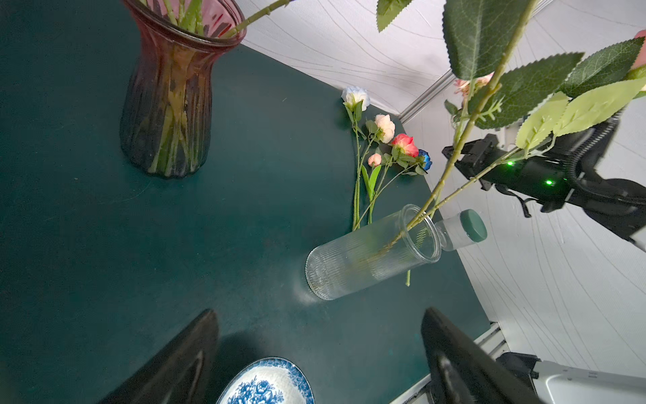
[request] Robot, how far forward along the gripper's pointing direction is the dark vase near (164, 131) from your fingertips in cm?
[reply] 20.2 centimeters
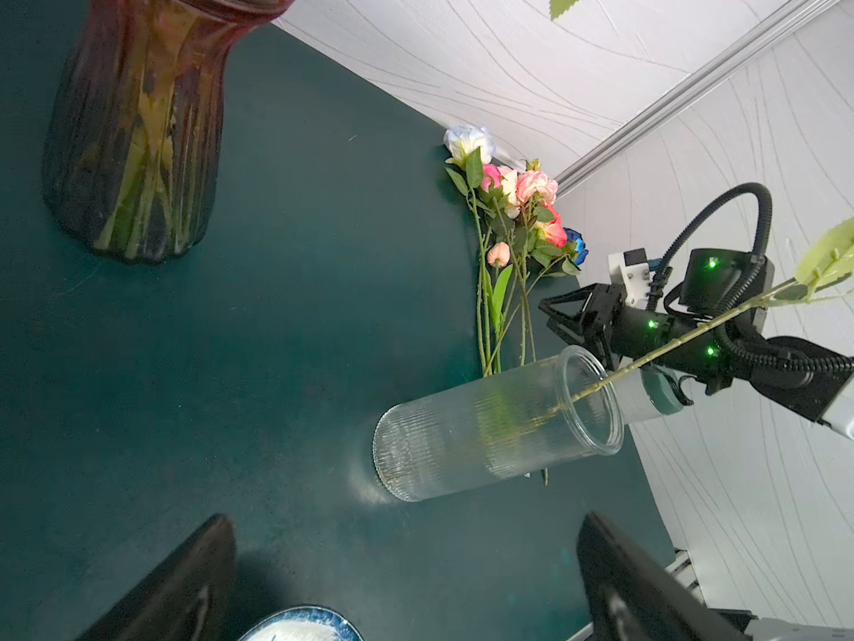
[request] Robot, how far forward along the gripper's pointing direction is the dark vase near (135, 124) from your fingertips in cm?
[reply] 17.6 centimeters
